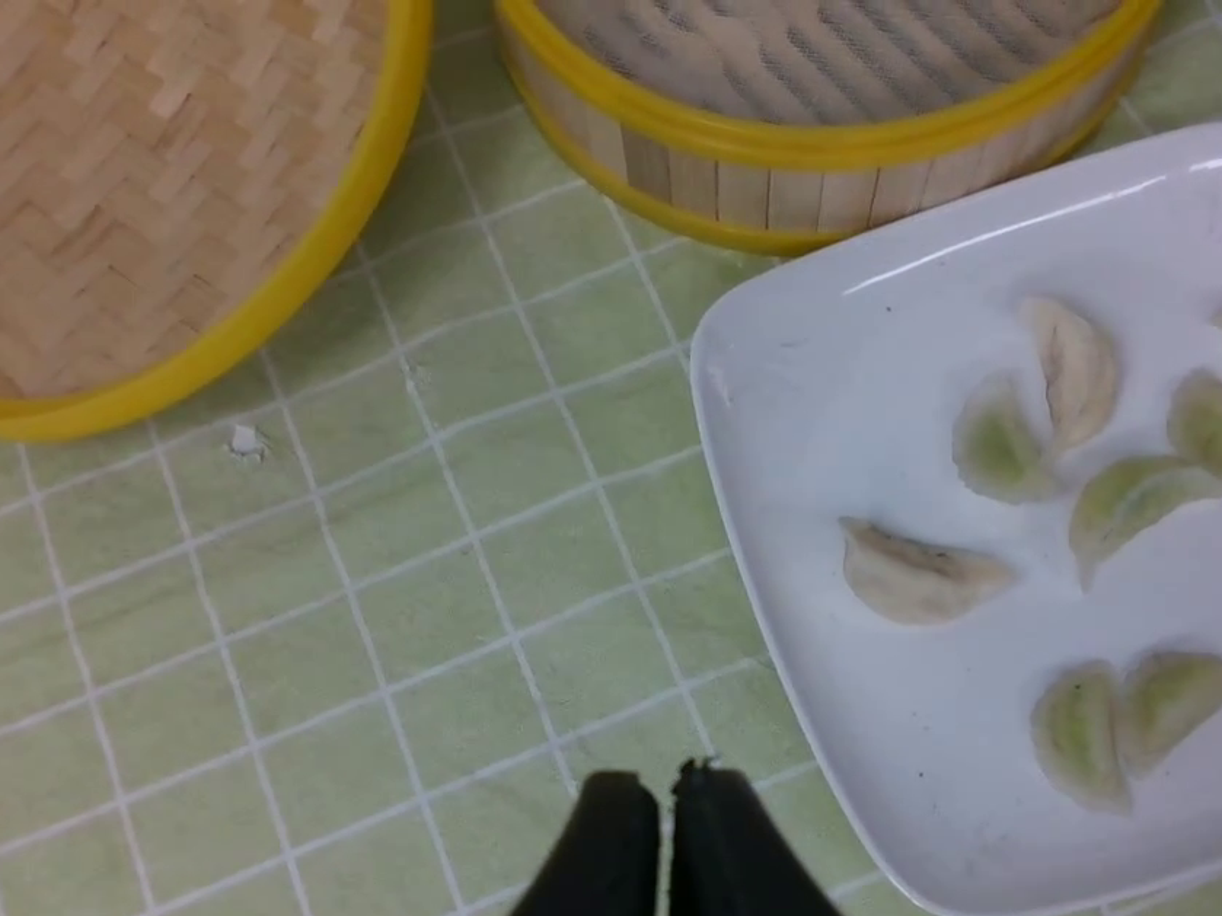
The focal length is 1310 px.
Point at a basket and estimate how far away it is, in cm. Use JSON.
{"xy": [794, 155], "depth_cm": 42.6}
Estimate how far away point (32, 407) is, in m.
0.439
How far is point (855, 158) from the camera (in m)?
0.426
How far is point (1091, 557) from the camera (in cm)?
43.3
